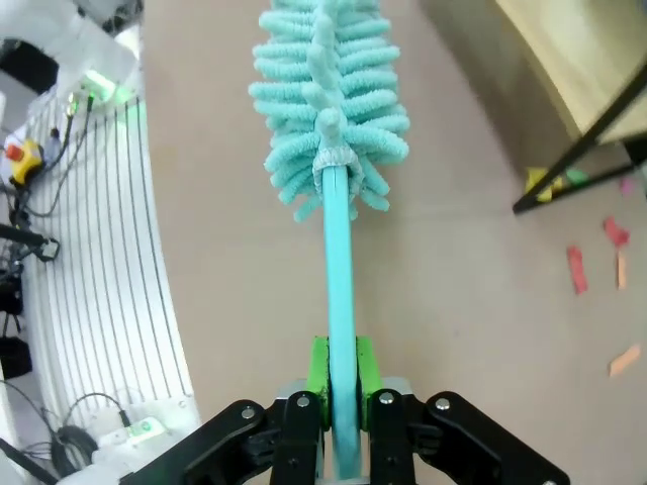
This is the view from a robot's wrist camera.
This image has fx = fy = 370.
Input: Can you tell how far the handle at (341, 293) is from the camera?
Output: Around 12.6 cm.
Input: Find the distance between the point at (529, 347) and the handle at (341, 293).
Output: Somewhere around 30.2 cm.
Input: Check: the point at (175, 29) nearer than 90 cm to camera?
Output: Yes
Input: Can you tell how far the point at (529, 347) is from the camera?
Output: Somewhere near 32.7 cm.
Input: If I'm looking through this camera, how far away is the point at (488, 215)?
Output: Looks like 35.6 cm.
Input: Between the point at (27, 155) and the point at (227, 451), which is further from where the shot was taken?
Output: I think the point at (27, 155).
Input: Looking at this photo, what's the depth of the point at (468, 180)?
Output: Looks like 36.6 cm.
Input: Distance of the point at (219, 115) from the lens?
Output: It's 43.2 cm away.
